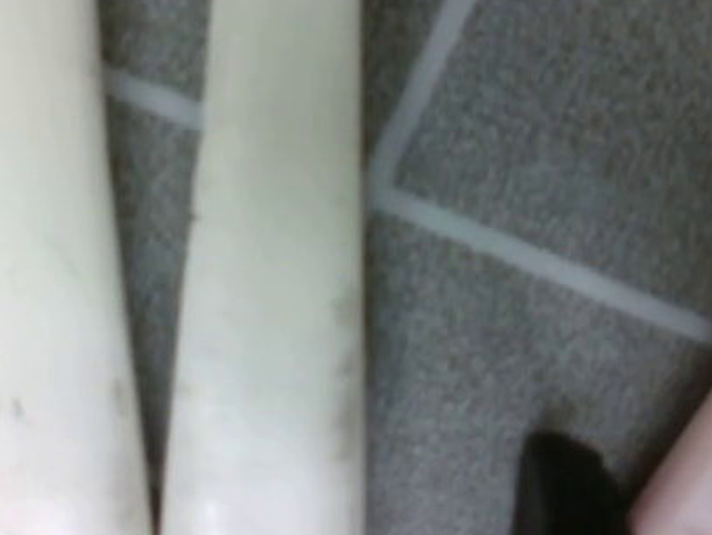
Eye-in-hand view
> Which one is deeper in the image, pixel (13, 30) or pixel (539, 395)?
pixel (539, 395)
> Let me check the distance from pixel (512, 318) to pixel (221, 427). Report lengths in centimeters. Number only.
3.3
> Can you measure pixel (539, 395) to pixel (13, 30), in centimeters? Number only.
6.6
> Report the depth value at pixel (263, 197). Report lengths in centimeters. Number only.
10.1
